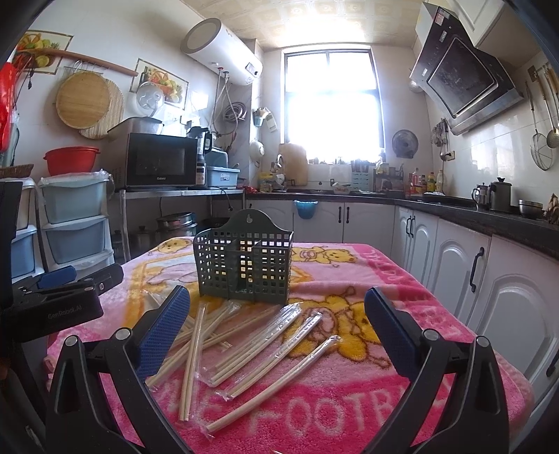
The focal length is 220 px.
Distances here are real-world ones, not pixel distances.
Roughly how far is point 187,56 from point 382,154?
213.2cm

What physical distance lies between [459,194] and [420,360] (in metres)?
1.839

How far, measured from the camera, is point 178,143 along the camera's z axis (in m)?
0.954

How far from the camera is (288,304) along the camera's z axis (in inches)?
14.61

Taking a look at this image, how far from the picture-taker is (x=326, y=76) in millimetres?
2077

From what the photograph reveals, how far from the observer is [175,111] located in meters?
1.386

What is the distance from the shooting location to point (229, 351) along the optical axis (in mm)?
240

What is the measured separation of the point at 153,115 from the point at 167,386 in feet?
5.043

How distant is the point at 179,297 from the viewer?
0.096 meters

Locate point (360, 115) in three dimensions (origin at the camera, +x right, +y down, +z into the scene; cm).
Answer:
(93.1, -127.8, 202.5)

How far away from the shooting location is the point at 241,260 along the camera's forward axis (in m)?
0.376

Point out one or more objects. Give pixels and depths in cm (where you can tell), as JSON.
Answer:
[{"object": "pink bear blanket", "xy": [350, 412]}, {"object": "dark holey basket", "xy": [244, 260], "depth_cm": 37.6}]

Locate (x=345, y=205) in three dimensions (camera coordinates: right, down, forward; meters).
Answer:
(0.530, -0.187, 1.604)

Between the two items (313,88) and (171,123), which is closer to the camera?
(171,123)

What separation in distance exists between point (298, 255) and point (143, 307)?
46.9 cm

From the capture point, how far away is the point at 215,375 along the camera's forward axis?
0.191 meters

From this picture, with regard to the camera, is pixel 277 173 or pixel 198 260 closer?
pixel 198 260

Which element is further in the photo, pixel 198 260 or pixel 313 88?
pixel 313 88
